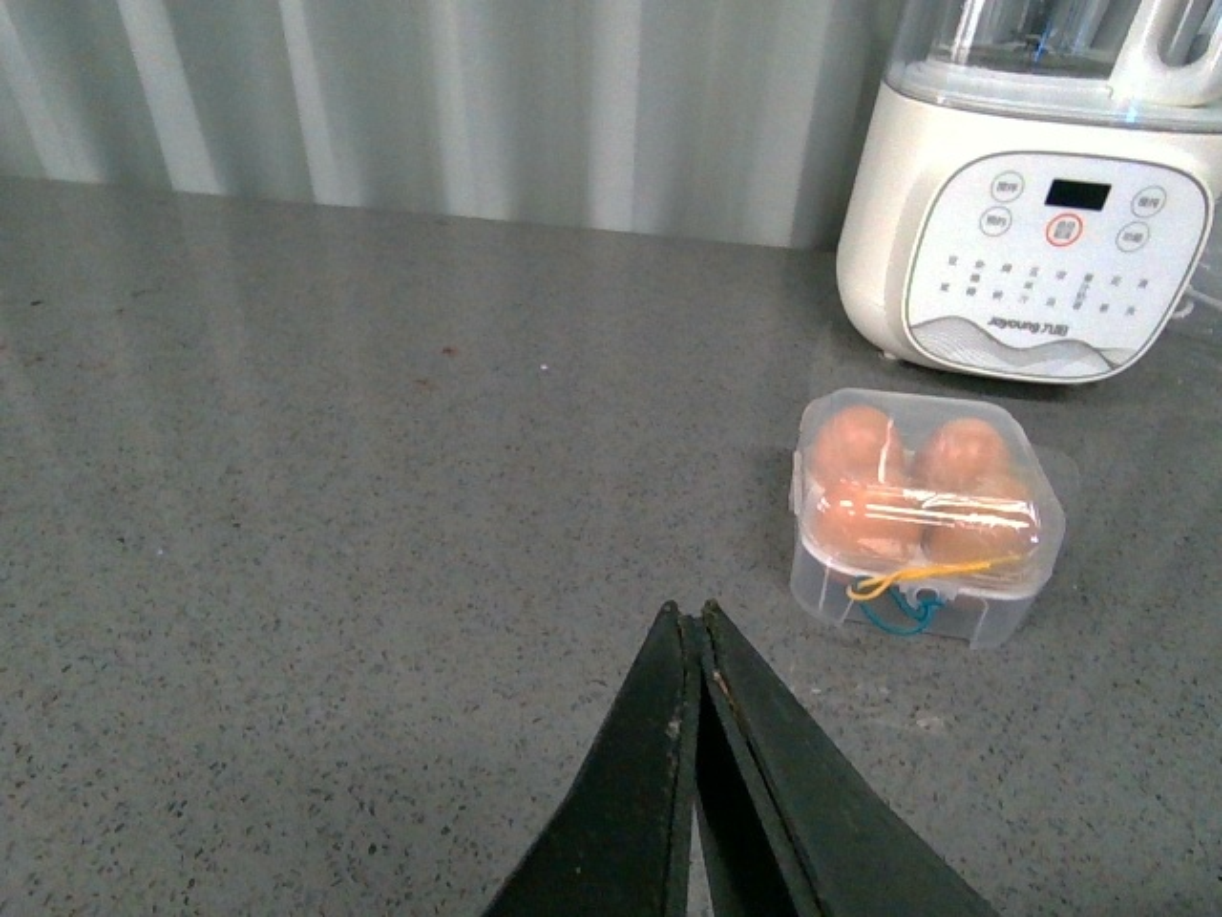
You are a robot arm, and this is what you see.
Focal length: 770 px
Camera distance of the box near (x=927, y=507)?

29.5cm

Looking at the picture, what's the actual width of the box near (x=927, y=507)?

10.3cm

